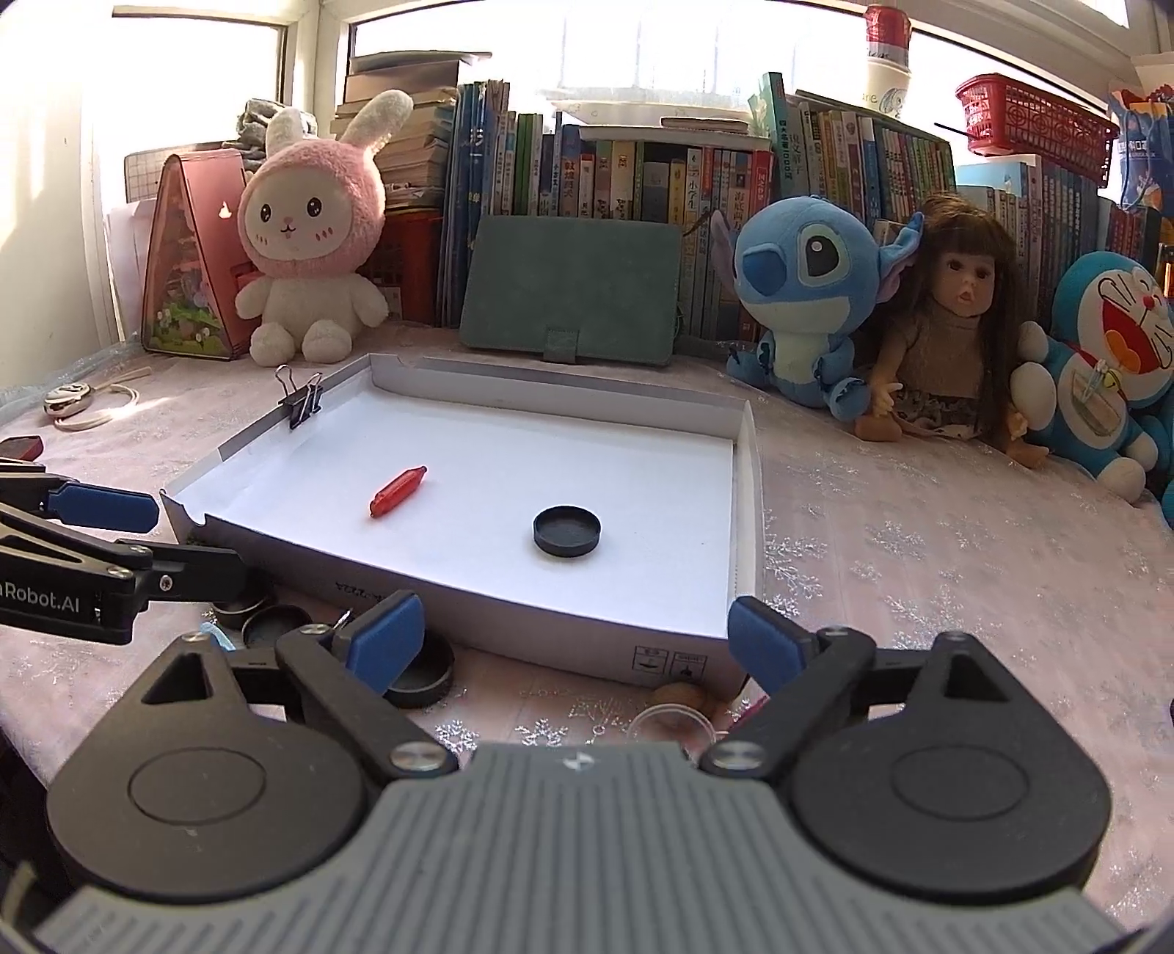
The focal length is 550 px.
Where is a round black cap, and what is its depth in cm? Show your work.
Pixel: (564, 531)
Endpoints: (533, 531), (600, 531)
Size in the image = 600 - 533 = 67 px
Real size ≈ 3.4 cm
Depth = focal length · real size / size in the image = 550 · 3.4 / 67 = 27.9 cm
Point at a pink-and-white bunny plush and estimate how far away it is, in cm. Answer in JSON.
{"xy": [312, 207], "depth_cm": 44.2}
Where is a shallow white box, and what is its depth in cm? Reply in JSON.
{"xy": [507, 445], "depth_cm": 36.6}
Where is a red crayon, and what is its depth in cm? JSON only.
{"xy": [401, 488], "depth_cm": 29.6}
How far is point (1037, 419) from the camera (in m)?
0.38
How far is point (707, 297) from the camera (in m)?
0.58
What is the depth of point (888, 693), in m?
0.08
